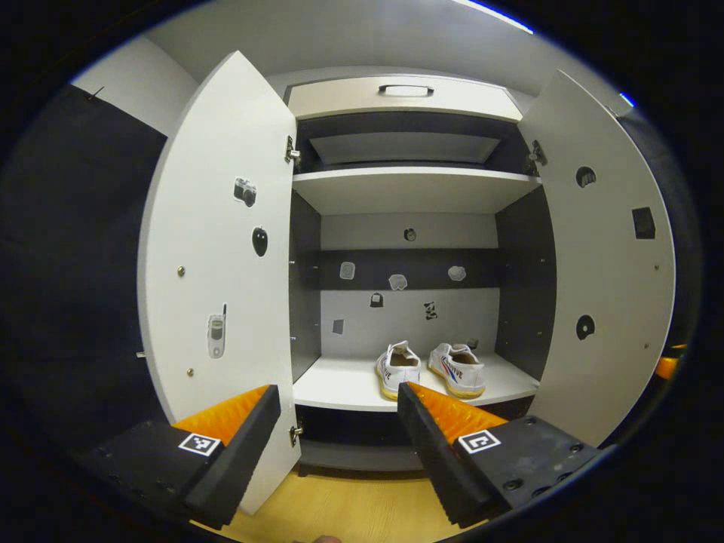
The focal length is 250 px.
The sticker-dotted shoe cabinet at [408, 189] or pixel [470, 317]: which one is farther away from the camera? pixel [470, 317]
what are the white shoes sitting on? a white cabinet shelf
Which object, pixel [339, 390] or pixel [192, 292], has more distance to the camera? pixel [339, 390]
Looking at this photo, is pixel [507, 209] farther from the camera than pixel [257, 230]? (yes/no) yes
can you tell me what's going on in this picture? a gripper with orange pads is in front of an open cabinet covered in small stickers, with a pair of white shoes on a shelf inside.
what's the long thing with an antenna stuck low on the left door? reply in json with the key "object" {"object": "phone sticker"}
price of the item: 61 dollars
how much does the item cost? 61 dollars
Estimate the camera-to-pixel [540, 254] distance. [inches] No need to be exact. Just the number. 15
